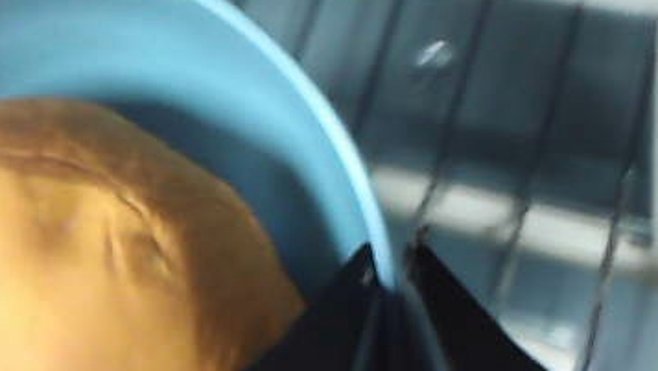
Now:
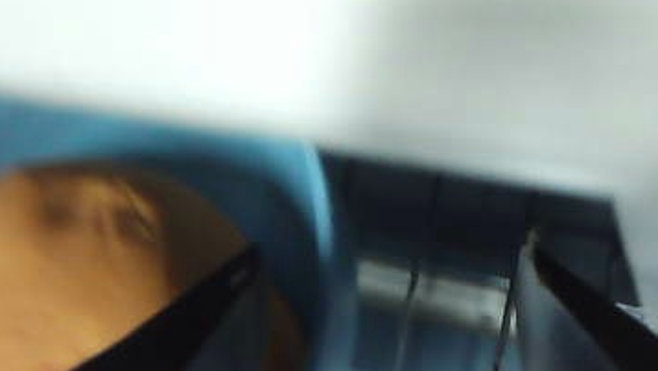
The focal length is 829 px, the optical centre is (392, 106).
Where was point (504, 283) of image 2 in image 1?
[515, 191]
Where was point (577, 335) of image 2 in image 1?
on the gripper
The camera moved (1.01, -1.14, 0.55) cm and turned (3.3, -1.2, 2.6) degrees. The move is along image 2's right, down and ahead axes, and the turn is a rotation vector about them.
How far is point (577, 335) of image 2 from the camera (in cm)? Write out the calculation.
Match in image 1: it moves with the camera, so can't triangulate
Depth by eye ≈ 10.2 cm
